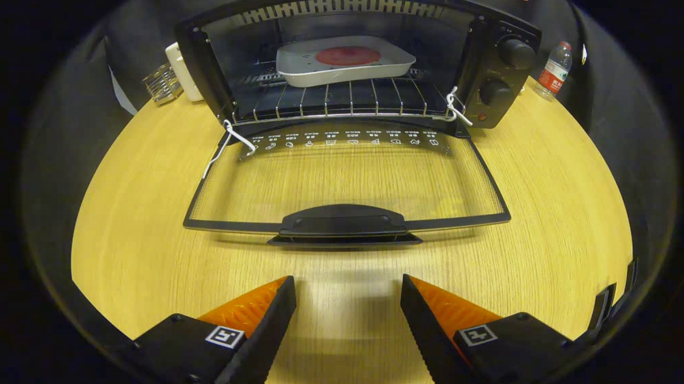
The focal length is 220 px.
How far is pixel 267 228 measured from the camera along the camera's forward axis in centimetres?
14.7

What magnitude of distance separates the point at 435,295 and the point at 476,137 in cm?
20.3

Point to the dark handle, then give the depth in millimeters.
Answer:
(344, 222), 146 millimeters

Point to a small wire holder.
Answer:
[160,83]

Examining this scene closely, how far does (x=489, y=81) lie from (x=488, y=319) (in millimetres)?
223

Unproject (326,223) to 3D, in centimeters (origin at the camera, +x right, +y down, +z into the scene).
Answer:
(-1.1, 2.4, 14.6)

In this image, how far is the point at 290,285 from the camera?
0.135 meters

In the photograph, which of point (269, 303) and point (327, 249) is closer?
point (269, 303)

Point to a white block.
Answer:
(184,71)

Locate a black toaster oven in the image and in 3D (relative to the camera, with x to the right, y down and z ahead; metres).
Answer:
(495, 65), at (0.140, -0.136, 0.129)

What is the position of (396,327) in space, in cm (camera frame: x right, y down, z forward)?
(3.8, 11.4, 12.6)

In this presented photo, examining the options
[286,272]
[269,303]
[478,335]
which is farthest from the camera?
[286,272]

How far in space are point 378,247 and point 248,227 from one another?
3.96 inches

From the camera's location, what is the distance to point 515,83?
14.0cm

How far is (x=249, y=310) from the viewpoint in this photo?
9.2 cm

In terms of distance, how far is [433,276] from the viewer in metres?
0.145

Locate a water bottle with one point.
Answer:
(554,71)

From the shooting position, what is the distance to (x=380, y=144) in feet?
0.699

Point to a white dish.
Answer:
[346,59]

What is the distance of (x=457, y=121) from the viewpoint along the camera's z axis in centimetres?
19.7

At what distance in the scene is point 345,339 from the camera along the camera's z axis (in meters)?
0.123

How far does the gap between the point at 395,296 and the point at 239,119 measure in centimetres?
24.4

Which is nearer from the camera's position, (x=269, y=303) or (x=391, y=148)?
(x=269, y=303)
